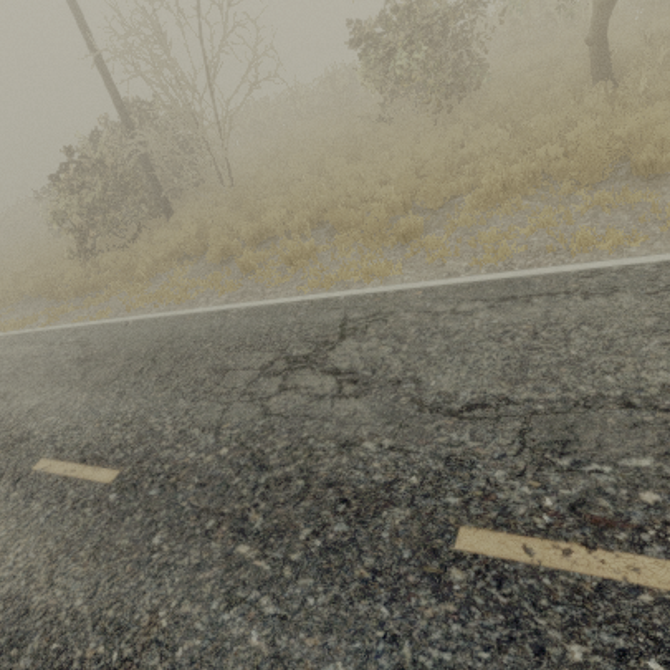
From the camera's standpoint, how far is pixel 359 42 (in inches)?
498

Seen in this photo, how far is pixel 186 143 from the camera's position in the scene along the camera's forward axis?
1748 centimetres

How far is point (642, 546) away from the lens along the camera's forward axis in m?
3.11

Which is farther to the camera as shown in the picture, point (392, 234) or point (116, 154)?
point (116, 154)

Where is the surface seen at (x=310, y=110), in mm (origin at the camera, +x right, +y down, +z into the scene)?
(-1195, -9612, 22927)

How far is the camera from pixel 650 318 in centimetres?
480

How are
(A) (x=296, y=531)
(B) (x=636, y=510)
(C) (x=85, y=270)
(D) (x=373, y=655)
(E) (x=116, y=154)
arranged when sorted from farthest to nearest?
1. (E) (x=116, y=154)
2. (C) (x=85, y=270)
3. (A) (x=296, y=531)
4. (B) (x=636, y=510)
5. (D) (x=373, y=655)

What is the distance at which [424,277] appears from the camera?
7207 millimetres

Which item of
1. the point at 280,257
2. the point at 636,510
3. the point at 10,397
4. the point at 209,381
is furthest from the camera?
the point at 280,257

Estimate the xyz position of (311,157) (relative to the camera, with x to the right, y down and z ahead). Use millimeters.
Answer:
(-743, -5007, 15156)

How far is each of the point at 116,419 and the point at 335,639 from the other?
416 centimetres

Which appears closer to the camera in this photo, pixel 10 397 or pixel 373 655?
pixel 373 655

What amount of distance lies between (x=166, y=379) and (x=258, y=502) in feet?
9.93

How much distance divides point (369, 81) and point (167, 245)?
26.2ft

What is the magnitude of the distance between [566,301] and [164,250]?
949 centimetres

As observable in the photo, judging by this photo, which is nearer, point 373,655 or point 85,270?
point 373,655

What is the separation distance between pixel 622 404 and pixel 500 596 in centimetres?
174

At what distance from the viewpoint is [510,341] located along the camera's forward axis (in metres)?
5.11

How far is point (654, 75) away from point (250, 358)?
9.45 meters

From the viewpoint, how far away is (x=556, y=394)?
4.31 m

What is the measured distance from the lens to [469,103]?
45.4 ft

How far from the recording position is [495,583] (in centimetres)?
315

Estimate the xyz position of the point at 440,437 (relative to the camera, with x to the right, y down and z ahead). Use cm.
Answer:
(80, 81, 428)
